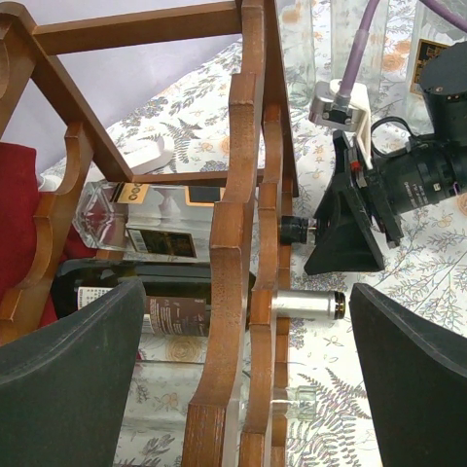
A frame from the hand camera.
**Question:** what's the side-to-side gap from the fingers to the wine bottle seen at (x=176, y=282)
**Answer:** Close to 0.08 m left.

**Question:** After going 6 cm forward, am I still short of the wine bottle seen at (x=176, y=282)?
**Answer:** yes

